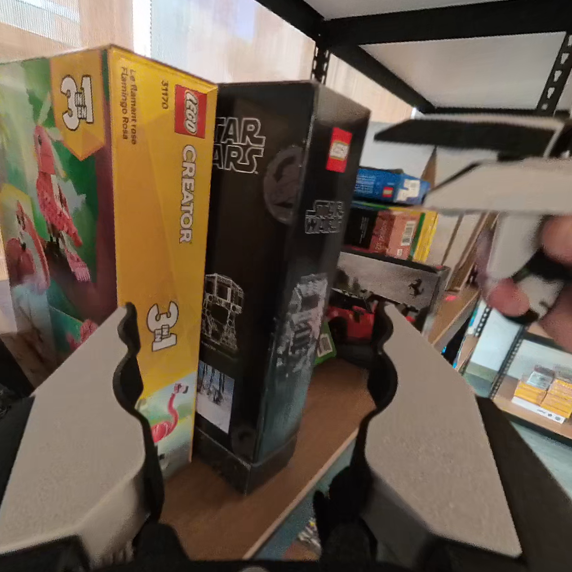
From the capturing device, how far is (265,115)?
197mm

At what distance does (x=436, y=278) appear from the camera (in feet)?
1.386

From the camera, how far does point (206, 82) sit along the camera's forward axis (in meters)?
0.199

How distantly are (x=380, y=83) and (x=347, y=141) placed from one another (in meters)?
1.508

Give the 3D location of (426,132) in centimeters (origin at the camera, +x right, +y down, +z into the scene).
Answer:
(8.3, -9.0, 24.6)

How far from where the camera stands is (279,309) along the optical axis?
8.20 inches

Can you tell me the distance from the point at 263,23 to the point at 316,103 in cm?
95.5

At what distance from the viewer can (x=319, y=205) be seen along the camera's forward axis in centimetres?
20.8

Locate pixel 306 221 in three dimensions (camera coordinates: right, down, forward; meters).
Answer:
(0.010, -0.032, 0.203)

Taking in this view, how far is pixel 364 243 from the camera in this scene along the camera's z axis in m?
0.520

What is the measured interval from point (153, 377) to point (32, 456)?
0.161 meters

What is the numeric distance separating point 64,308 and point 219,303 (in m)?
0.107

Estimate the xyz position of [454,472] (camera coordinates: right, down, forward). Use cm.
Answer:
(3.2, 3.6, 6.7)

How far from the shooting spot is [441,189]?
0.169 m

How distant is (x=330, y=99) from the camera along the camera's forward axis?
0.625 ft

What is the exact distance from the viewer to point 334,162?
0.207 m
